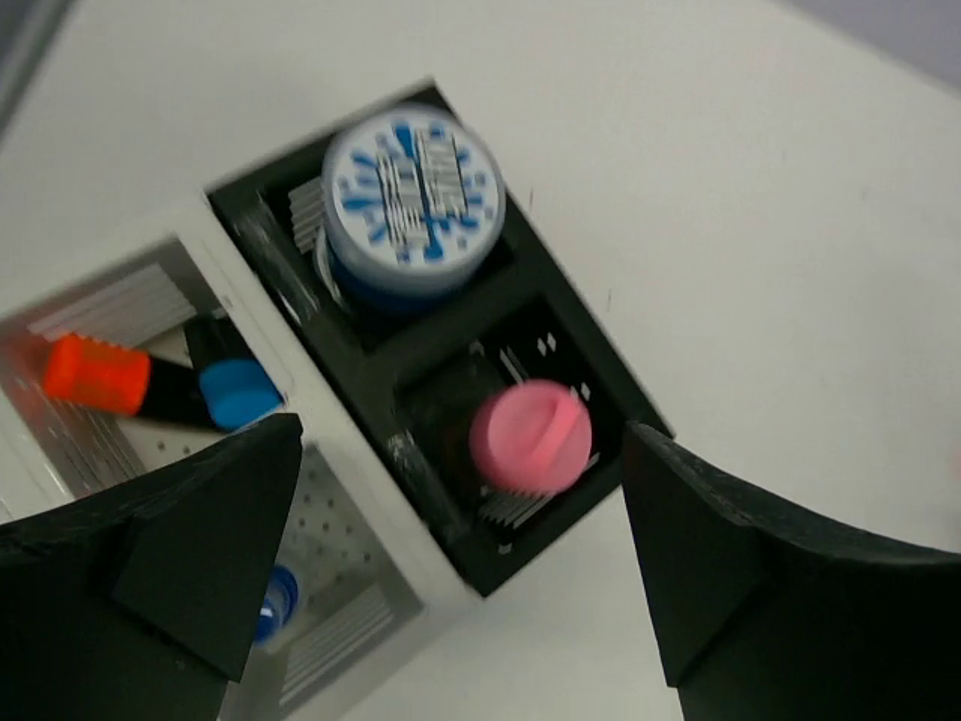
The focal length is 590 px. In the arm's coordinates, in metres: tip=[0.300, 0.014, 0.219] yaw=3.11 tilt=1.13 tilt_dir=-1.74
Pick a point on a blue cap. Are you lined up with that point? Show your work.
Blue cap: pixel (237, 391)
Where the gripper would land if lowered straight down: (407, 454)
Gap right in the image ≈ -0.064 m
Gap up in the image ≈ 0.022 m
Image right, in the arm's axes = (cos(yaw), sin(yaw)) = (cos(3.11), sin(3.11)) = (-1.000, 0.032)
Image up, in the arm's axes = (-sin(yaw), cos(yaw)) = (-0.032, -1.000)
Move = gap right * image right + gap up * image up = -0.064 * (-1.000, 0.032) + 0.022 * (-0.032, -1.000) = (0.063, -0.024) m
Target = tip + move = (0.300, 0.014) + (0.063, -0.024) = (0.363, -0.010) m
Distance to move = sqrt(0.063^2 + (-0.024)^2) = 0.067 m
Lined up (within 0.02 m)? 0.067 >= 0.02, so no
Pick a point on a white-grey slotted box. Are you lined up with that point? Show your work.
White-grey slotted box: pixel (362, 616)
Where the gripper would land if lowered straight down: (407, 454)
Gap right in the image ≈ -0.008 m
Gap up in the image ≈ -0.067 m
Image right, in the arm's axes = (cos(yaw), sin(yaw)) = (cos(3.11), sin(3.11)) = (-1.000, 0.032)
Image up, in the arm's axes = (-sin(yaw), cos(yaw)) = (-0.032, -1.000)
Move = gap right * image right + gap up * image up = -0.008 * (-1.000, 0.032) + (-0.067) * (-0.032, -1.000) = (0.010, 0.067) m
Target = tip + move = (0.300, 0.014) + (0.010, 0.067) = (0.310, 0.081) m
Distance to move = sqrt(0.010^2 + 0.067^2) = 0.068 m
Lined up (within 0.02 m)? 0.068 >= 0.02, so no
